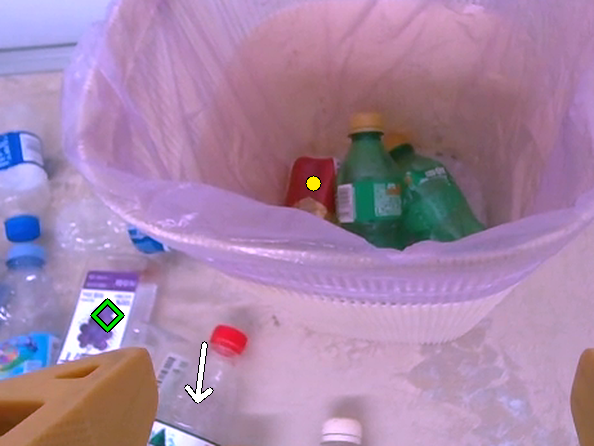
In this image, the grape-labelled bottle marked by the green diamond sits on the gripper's left.
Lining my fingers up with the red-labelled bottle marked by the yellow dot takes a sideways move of 4.7 centimeters left.
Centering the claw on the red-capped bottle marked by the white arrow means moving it 13.9 centimeters left and 27.5 centimeters down.
